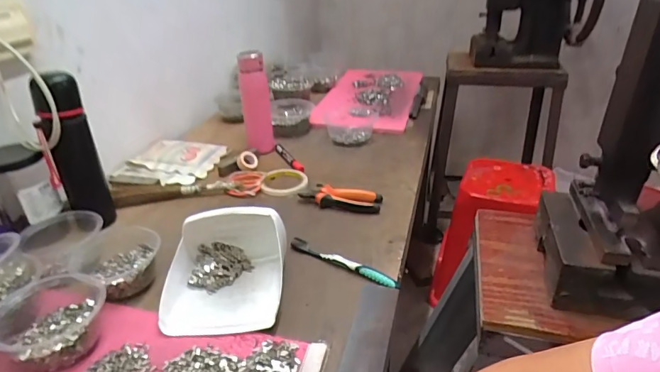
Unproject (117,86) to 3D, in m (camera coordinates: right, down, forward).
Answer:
(-0.558, -0.262, 1.144)

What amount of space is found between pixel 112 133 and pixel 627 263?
1.248 metres

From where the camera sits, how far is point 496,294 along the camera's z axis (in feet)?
2.086

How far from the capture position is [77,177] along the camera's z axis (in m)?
0.697

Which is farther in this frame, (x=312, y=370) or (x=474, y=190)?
(x=474, y=190)

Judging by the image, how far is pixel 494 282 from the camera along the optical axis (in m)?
0.658

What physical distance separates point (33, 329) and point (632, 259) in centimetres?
74.2

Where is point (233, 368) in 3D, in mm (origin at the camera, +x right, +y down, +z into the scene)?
(-105, 199, 474)

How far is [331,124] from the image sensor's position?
112.0cm

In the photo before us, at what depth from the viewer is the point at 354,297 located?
586 millimetres

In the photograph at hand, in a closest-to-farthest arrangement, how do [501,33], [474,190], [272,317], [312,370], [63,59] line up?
1. [312,370]
2. [272,317]
3. [63,59]
4. [474,190]
5. [501,33]

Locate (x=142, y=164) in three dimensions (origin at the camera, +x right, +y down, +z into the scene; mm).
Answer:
(-392, -45, 910)

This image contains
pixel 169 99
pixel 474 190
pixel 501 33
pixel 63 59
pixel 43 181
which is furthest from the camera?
pixel 501 33

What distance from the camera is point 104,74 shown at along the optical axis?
1113mm

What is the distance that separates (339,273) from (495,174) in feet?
3.204

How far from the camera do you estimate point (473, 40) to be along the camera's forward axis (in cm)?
178.9

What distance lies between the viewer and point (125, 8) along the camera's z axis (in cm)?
102.7

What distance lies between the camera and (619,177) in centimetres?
55.5

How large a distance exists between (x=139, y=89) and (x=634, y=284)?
1.143 m

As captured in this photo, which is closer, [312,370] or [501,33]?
[312,370]

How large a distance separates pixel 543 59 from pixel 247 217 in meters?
1.428

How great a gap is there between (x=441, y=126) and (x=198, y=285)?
49.75 inches

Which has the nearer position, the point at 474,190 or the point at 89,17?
the point at 89,17
